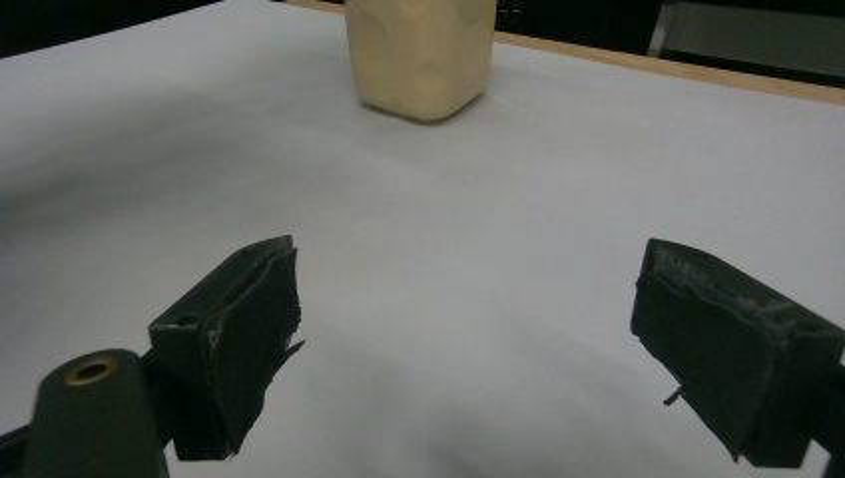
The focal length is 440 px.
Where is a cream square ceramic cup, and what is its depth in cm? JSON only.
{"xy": [421, 40], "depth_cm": 25.9}
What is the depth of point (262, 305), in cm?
7.8
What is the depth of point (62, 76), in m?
0.390
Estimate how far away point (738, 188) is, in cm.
23.7
